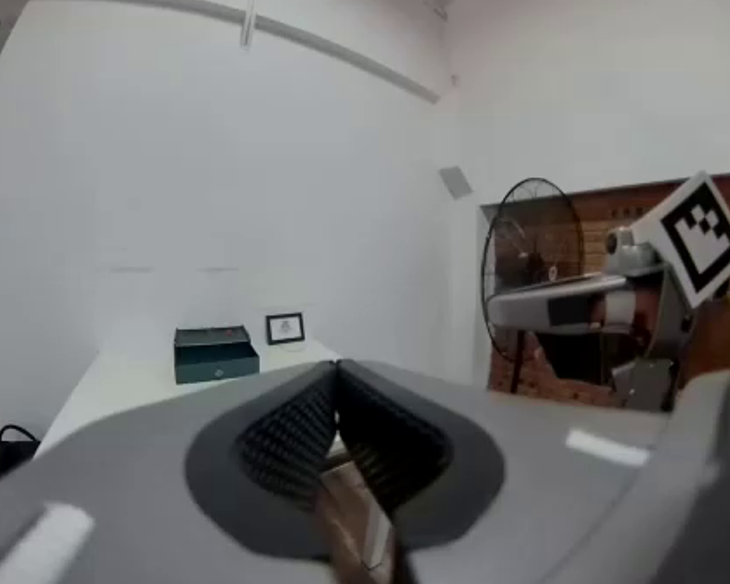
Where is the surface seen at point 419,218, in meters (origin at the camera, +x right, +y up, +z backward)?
(0.310, 0.402, -1.433)

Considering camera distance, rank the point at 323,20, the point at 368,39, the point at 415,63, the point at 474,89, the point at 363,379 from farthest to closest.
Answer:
the point at 474,89 → the point at 415,63 → the point at 368,39 → the point at 323,20 → the point at 363,379

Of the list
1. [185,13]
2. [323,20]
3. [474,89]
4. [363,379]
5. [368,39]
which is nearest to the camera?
[363,379]

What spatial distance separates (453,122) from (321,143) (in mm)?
1093

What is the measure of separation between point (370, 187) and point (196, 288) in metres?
0.89

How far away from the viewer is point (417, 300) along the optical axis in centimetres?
148.8

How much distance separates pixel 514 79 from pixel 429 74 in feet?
1.79

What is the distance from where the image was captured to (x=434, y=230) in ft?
5.03

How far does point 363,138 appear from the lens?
3.710 ft

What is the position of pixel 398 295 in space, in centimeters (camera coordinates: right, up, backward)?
(17.2, -2.0, -138.7)

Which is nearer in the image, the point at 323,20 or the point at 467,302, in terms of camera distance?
the point at 323,20

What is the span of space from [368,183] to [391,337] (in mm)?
782

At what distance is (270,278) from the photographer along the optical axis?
952mm

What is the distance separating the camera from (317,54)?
903 mm

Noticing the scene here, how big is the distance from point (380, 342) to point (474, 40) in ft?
6.86

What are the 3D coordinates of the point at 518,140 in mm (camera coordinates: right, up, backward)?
(931, 833, -1289)

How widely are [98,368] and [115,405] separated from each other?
0.680 feet

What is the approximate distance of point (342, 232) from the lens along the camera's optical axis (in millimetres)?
1126

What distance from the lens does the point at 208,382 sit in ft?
2.08

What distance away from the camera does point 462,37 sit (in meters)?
1.33

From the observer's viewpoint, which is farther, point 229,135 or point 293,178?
point 293,178

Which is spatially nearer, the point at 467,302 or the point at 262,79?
the point at 262,79

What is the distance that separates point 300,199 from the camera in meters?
0.98
